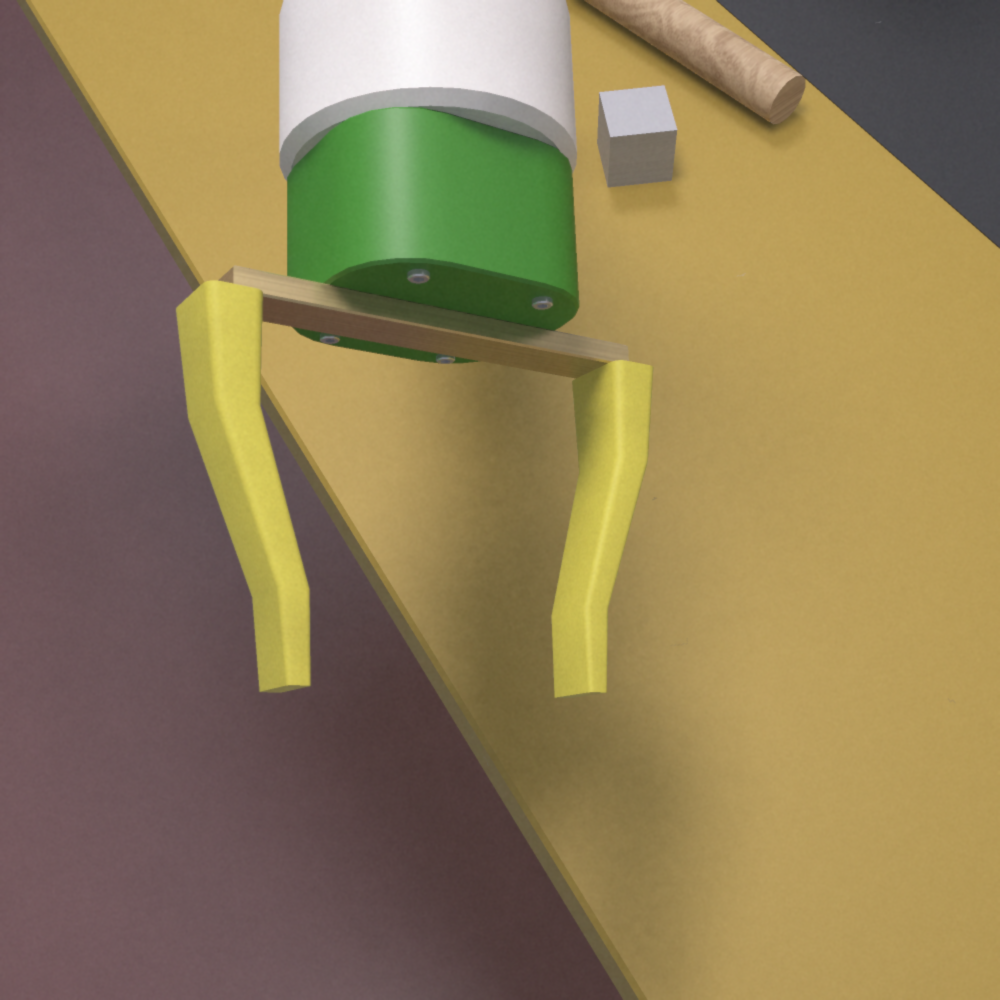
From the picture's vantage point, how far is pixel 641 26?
652 millimetres

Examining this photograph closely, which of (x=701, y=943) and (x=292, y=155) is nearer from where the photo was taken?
(x=292, y=155)

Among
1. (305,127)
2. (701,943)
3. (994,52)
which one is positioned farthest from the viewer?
(994,52)

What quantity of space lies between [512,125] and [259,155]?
0.347 meters

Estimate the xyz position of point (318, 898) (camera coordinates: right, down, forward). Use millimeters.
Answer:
(-173, 381, 1272)

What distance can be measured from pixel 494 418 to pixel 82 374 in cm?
121.3

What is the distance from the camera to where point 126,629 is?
56.61 inches

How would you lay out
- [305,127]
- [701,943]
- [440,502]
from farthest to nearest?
[440,502]
[701,943]
[305,127]

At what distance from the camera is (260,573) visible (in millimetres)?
285

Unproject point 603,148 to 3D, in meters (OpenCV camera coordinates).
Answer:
(0.047, -0.161, 0.611)

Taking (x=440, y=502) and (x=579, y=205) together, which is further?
(x=579, y=205)

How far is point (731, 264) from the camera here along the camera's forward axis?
584 millimetres

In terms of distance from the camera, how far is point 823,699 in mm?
469

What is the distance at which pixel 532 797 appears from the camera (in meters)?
0.452

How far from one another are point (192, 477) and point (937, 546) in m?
1.167

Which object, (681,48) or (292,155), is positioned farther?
(681,48)

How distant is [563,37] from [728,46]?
12.87 inches

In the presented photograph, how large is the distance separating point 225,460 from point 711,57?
1.410 ft

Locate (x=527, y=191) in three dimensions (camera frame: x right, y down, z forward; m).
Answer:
(0.006, -0.072, 0.312)

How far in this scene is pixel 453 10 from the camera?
30.5cm

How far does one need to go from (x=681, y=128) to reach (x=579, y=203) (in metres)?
0.070

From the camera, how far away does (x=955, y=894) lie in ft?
1.413

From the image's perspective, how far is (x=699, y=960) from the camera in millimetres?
421
